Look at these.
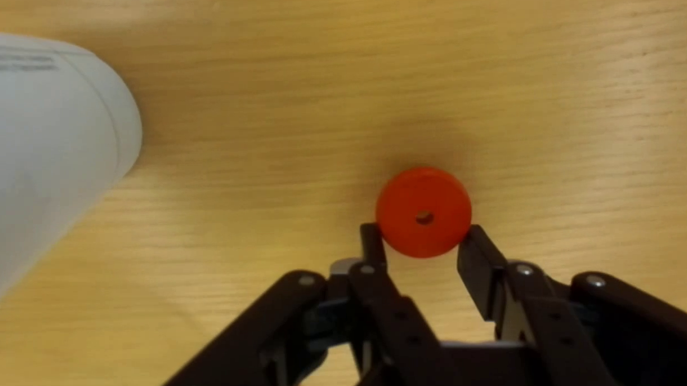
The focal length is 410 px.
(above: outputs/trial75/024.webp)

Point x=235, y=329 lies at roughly 99mm from the camera.
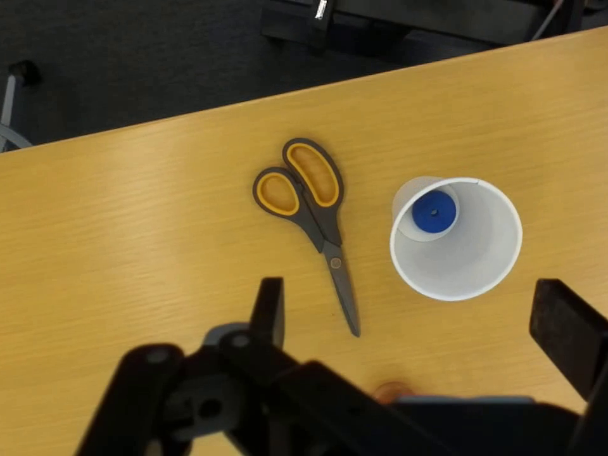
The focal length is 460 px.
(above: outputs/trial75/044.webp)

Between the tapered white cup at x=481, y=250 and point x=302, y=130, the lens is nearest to the tapered white cup at x=481, y=250.
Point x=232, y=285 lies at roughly 449mm from the camera.
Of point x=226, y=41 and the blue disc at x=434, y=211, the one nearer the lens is the blue disc at x=434, y=211.
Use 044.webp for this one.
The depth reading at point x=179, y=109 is 1284mm.
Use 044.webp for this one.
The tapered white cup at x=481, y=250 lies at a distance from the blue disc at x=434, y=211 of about 71mm.
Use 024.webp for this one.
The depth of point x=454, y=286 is 193mm.
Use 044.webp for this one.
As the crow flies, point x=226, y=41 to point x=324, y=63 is 264mm.
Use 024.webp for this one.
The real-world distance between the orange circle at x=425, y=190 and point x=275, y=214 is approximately 66mm.
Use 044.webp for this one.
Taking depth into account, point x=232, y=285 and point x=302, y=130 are 161mm apart.
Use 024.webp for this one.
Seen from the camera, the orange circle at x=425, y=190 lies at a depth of 155mm.
